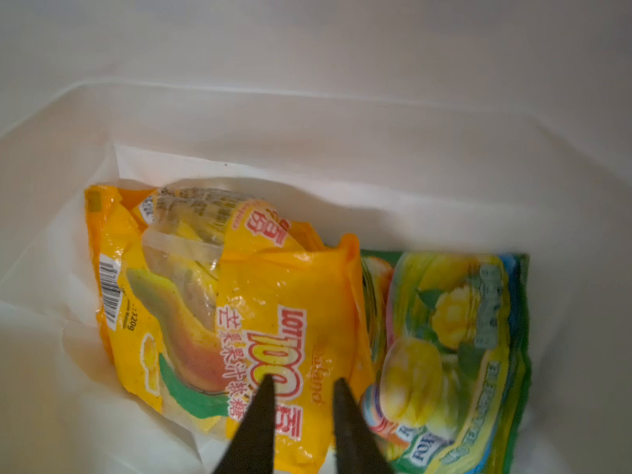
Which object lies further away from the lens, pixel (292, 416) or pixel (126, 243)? pixel (126, 243)
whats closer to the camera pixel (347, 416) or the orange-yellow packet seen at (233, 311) pixel (347, 416)
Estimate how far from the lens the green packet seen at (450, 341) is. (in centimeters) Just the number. 13.2
